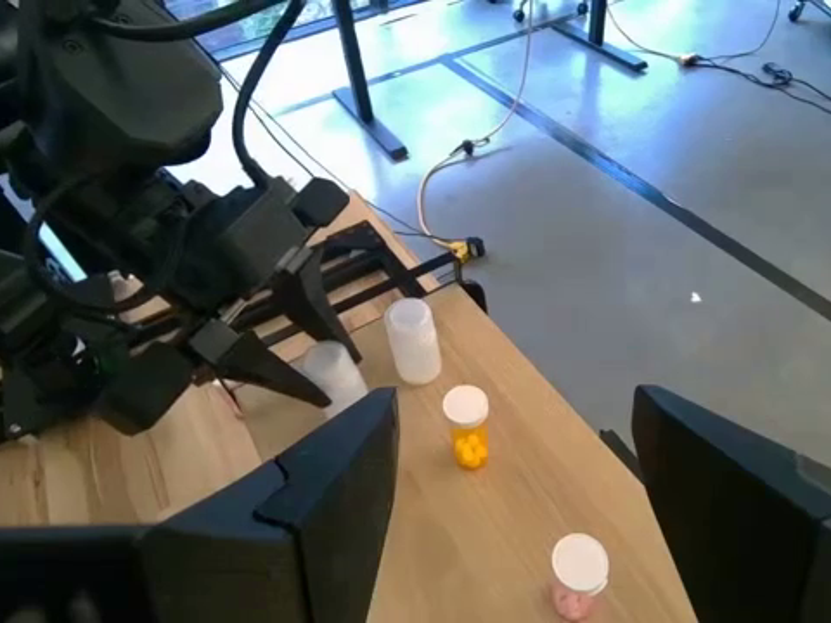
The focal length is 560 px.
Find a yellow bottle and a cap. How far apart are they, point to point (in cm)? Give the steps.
Yellow bottle: at (466, 398), depth ~ 32.5 cm
Cap: at (582, 565), depth ~ 25.9 cm
Difference across the image ~ 8.6 cm
Depth difference = 32.5 - 25.9 = 6.6 cm
Distance = sqrt(difference across the image**2 + depth difference**2) = sqrt(8.6**2 + 6.6**2) = 10.8 cm
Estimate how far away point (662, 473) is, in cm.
9.3
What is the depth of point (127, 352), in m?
0.61
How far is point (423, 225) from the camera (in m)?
2.15
